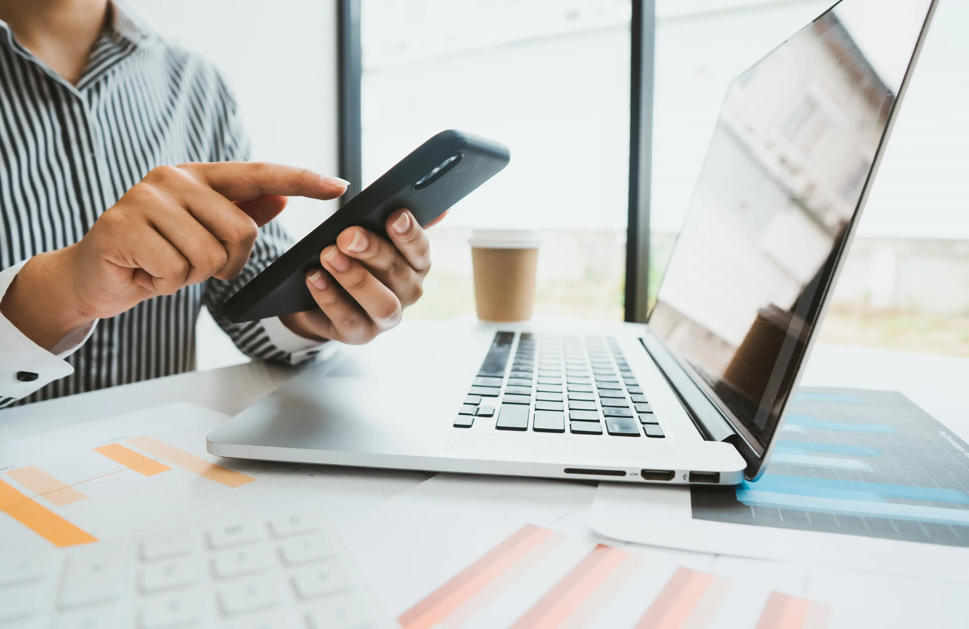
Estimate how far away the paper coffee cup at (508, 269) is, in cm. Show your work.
Edge pixels: (504, 229), (504, 321)
True span: about 14.1 cm
Span in the image = 321 - 229 = 92 px
Focal length: about 510 px
Distance = focal length * true span / span in the image = 510 * 14.1 / 92 = 78.2 cm
